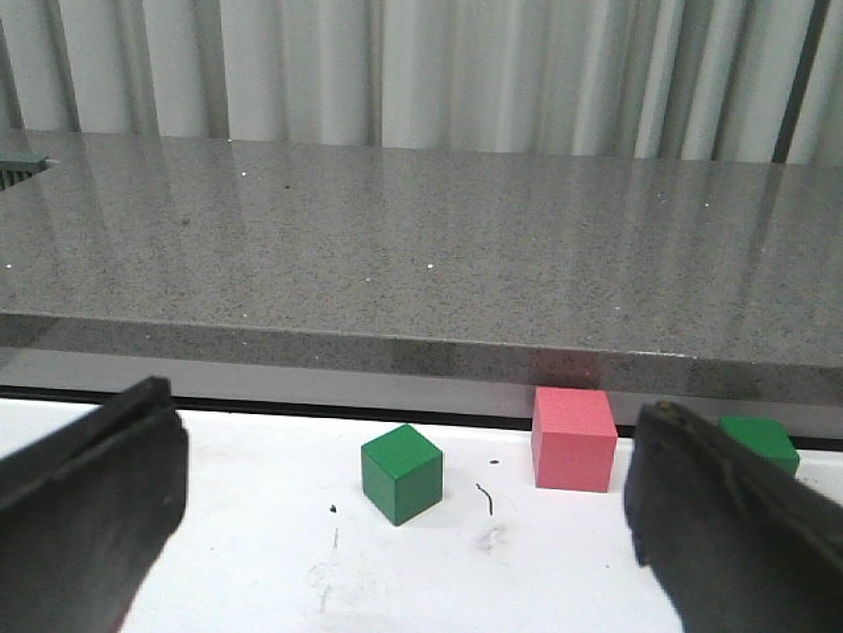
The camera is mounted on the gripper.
1. If the red block at (574, 434) and the green cube at (402, 462) traded places, would the green cube at (402, 462) then be on the left or right of the red block at (574, 434) in the photo?
right
2. For an observer opposite the camera and looking at it, does the green cube at (402, 462) appear to the left of the red block at (574, 434)?
no
